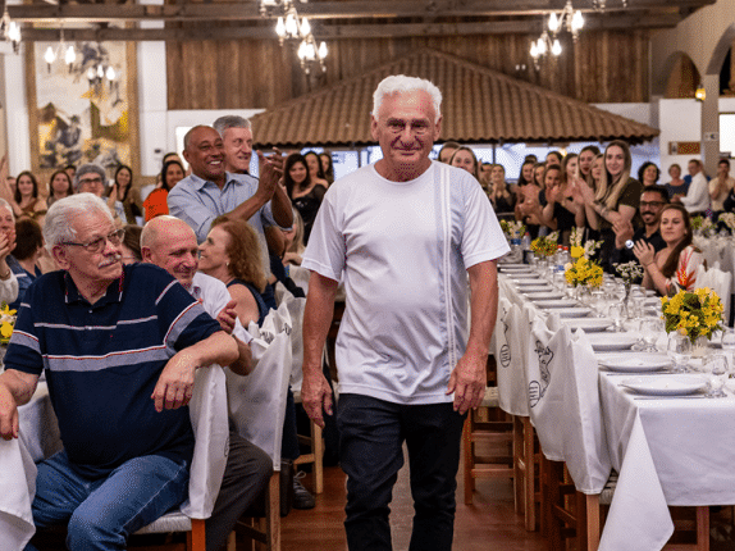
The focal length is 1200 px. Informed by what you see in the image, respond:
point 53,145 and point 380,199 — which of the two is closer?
point 380,199

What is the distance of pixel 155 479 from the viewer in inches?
129

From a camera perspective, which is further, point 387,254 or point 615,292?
point 615,292

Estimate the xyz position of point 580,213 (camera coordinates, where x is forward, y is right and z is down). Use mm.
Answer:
(8474, 1513, -441)

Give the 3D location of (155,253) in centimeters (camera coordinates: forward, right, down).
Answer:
(389, -67, -7)

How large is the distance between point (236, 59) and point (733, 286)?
12.1 meters

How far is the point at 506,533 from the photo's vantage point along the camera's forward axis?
470 centimetres

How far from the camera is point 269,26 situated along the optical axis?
19.5 m

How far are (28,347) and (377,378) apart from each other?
37.6 inches

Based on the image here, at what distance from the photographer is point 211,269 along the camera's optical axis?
4470 mm

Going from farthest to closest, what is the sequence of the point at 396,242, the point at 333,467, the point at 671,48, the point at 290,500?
1. the point at 671,48
2. the point at 333,467
3. the point at 290,500
4. the point at 396,242

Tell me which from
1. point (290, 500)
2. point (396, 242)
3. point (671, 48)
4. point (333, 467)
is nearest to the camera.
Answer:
point (396, 242)

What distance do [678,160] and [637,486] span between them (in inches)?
664

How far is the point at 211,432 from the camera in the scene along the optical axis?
3.33m

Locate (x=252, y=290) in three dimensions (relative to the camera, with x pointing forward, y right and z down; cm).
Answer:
(454, -43, 6)

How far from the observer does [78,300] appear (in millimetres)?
3346

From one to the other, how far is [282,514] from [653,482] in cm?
217

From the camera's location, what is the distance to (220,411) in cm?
339

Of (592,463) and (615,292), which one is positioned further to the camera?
(615,292)

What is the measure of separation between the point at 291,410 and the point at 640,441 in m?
1.96

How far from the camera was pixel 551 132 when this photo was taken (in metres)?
18.4

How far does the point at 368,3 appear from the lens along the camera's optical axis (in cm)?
1719

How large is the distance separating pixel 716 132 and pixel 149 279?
1455 centimetres
